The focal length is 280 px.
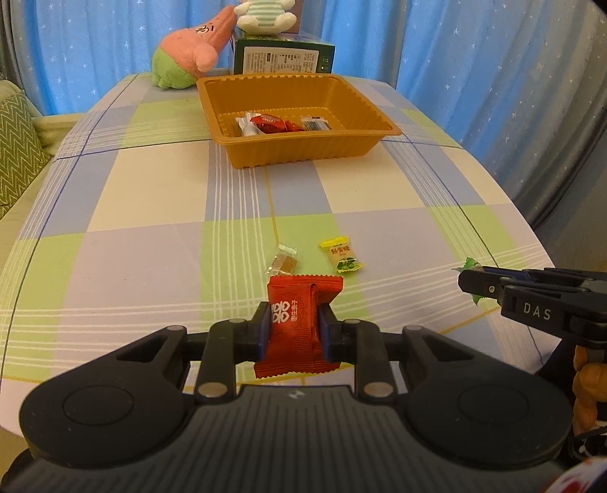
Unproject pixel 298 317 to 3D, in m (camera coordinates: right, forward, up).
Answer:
(0.001, 0.140, -0.039)

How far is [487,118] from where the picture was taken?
0.854 meters

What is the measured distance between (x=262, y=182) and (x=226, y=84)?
21.1cm

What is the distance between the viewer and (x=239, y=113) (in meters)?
0.458

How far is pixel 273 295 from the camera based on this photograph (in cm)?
15.1

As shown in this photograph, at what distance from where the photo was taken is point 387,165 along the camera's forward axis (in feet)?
1.407

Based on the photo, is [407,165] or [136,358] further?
[407,165]

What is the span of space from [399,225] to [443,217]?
3.40 inches

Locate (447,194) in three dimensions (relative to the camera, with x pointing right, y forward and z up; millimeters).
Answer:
(242, 405, 74)

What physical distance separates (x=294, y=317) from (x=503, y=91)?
116.1 cm

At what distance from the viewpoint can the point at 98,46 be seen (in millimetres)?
683

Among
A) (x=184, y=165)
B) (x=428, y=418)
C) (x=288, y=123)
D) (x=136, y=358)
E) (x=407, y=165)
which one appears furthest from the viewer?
(x=407, y=165)

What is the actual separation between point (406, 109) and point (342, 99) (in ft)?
0.839

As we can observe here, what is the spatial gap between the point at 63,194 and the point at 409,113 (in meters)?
0.720

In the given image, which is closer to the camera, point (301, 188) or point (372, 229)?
point (372, 229)

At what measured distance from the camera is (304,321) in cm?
13.8

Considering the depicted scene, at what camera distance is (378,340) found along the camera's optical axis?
8.6 cm

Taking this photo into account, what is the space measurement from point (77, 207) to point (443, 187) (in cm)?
54.1

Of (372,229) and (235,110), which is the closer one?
(372,229)

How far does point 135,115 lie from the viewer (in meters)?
0.436

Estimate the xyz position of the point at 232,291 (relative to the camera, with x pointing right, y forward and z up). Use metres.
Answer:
(-0.058, 0.250, -0.046)

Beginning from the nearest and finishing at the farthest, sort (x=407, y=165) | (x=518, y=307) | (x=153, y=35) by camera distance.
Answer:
(x=518, y=307) < (x=407, y=165) < (x=153, y=35)

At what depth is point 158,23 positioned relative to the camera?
0.631m
